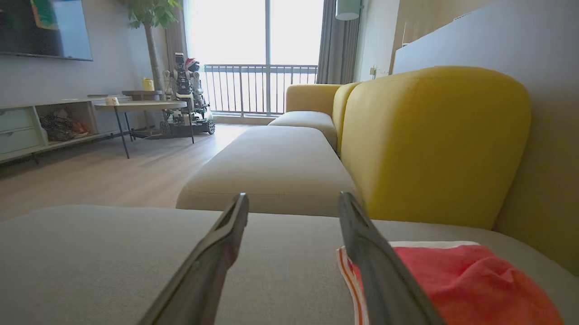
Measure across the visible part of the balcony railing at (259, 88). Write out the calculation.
Actual span ≈ 78.4 cm
Edges: (259, 65), (259, 113)
Apparent span = 113 − 65 = 48 px
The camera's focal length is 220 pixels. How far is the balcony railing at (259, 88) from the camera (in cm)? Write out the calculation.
Distance = focal length × actual span ÷ apparent span = 220 × 78.4 ÷ 48 = 359.3 cm
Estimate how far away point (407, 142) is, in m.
0.537
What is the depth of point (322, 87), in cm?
257.2
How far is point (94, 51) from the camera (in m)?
2.401
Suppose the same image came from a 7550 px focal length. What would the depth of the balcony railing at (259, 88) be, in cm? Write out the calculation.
Distance = focal length × actual span ÷ apparent span = 7550 × 78.4 ÷ 48 = 12331.7 cm
